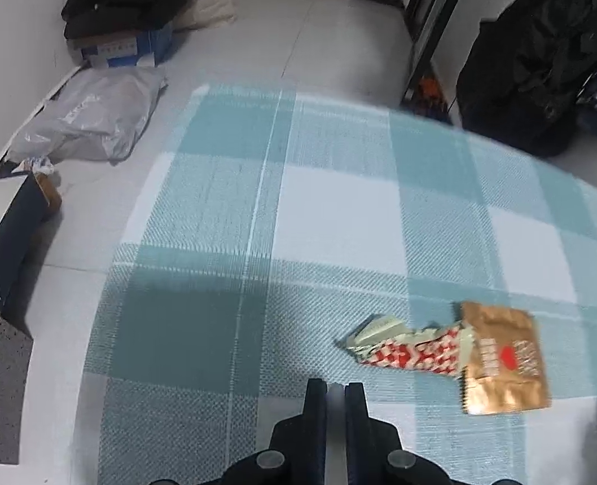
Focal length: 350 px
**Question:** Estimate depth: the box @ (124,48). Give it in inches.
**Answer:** Estimated at 37.7 in.

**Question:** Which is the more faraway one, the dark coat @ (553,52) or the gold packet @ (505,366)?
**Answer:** Farther: the dark coat

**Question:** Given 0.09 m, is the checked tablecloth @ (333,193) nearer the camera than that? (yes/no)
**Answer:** No.

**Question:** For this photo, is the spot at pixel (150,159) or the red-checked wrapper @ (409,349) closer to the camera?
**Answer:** The red-checked wrapper @ (409,349), I think.

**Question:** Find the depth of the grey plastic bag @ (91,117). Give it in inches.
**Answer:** It's about 27.1 in away.

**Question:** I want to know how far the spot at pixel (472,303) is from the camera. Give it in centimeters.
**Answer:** Around 17.3 cm.

